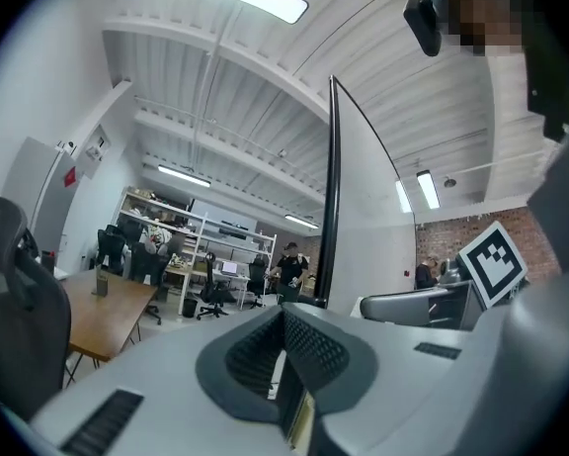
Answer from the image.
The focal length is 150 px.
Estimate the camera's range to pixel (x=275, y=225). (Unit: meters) It's about 5.198 m away.
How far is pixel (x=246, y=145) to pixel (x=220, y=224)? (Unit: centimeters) ~220.7 cm
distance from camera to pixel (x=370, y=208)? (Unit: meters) Roughly 0.323 m.
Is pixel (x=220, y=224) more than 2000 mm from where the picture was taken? Yes.
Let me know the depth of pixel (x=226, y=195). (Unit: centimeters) Maybe 433.7 cm.
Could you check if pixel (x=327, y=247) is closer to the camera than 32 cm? Yes.
